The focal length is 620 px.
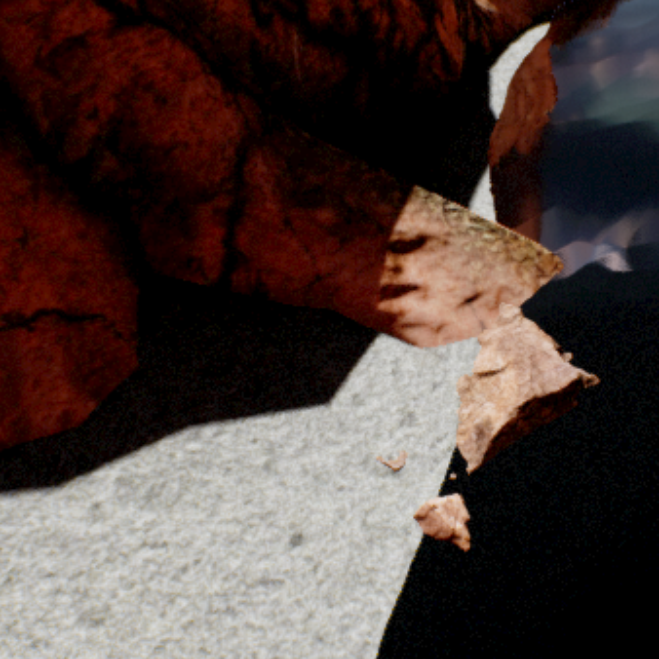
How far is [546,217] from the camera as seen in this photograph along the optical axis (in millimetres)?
12919

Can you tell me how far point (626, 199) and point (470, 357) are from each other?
219 inches

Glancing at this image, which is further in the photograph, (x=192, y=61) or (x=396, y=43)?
(x=396, y=43)

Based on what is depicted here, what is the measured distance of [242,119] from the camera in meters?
12.4

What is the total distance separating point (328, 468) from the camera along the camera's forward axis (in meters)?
9.02

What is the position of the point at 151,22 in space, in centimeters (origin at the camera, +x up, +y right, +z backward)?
(588, -329, -1235)

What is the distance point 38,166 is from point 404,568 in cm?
938

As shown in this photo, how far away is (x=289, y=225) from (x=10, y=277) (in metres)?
4.40

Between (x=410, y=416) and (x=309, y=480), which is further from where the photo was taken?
(x=410, y=416)

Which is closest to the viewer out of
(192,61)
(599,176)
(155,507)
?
(155,507)

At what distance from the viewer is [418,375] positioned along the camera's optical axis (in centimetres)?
1015

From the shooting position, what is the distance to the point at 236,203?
11837 mm

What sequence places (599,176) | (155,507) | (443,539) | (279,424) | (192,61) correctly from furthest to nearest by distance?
1. (599,176)
2. (192,61)
3. (279,424)
4. (155,507)
5. (443,539)

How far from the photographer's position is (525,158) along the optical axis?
15272 mm

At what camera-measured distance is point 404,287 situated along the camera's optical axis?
36.6ft

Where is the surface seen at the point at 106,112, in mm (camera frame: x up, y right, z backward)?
(4035, -3985, -12173)

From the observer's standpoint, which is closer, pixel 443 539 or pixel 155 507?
pixel 443 539

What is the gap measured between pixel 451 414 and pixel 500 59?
1665 cm

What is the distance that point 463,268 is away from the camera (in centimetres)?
1135

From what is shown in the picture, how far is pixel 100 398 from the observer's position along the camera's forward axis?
9845 mm

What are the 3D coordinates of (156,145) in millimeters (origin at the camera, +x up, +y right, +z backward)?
(3428, -3070, -12068)

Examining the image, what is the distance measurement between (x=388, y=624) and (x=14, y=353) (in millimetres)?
6413

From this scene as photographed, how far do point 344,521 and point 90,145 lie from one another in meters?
8.27
